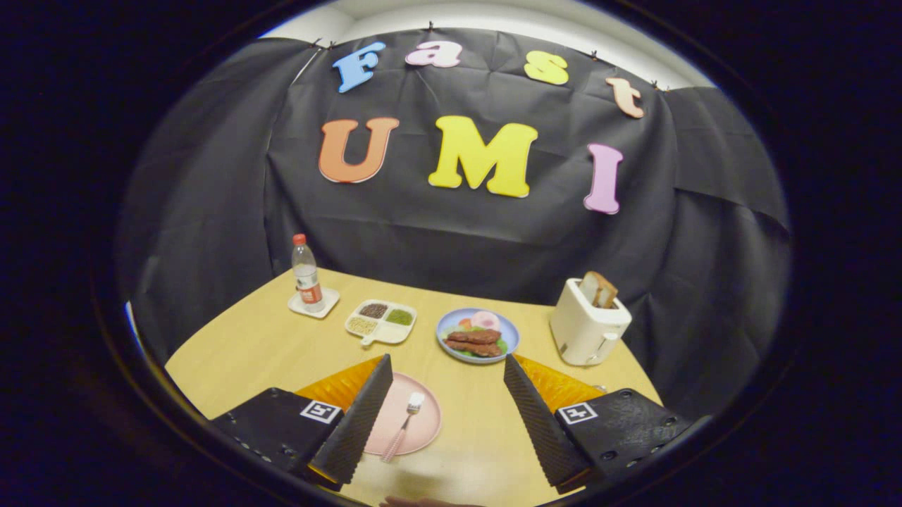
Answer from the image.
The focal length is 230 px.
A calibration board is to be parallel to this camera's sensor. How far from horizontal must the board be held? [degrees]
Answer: 70
